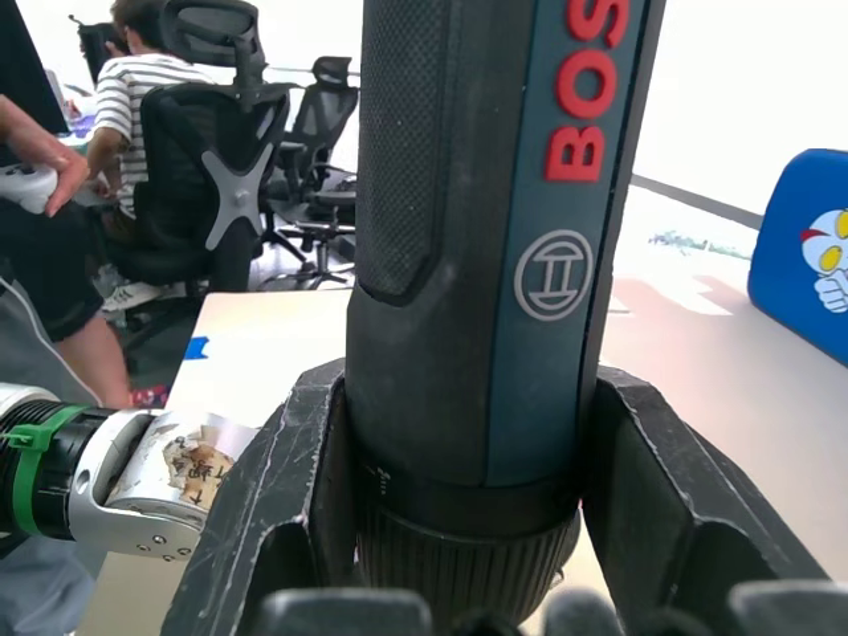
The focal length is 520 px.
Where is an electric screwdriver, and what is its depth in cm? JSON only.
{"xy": [501, 115], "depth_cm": 5.5}
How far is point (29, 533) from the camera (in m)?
0.214
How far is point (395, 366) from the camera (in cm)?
6.6
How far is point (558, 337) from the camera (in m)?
0.064
